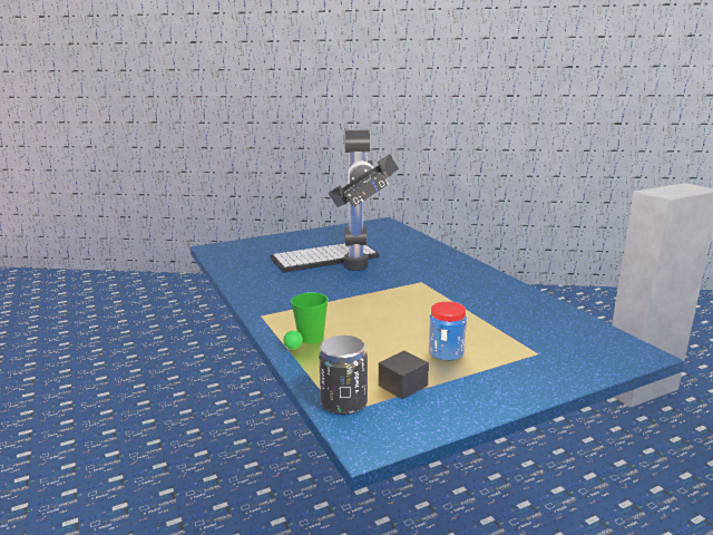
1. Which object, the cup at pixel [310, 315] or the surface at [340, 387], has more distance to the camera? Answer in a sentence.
Of the cup at pixel [310, 315] and the surface at [340, 387], the one farther from the camera is the cup at pixel [310, 315].
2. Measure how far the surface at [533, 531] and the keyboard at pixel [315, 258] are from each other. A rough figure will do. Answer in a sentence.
The Euclidean distance from the surface at [533, 531] to the keyboard at pixel [315, 258] measures 1.1 m.
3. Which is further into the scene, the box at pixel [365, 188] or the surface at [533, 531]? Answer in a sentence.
Out of the box at pixel [365, 188] and the surface at [533, 531], the one further from the camera is the surface at [533, 531].
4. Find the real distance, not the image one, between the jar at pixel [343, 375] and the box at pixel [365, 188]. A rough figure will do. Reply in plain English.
Straight-line distance, the jar at pixel [343, 375] to the box at pixel [365, 188]: 0.4 m.
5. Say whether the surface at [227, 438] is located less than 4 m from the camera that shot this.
Yes
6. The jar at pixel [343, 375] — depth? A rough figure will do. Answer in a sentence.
Seen from the camera, the jar at pixel [343, 375] lies at a depth of 1.0 m.
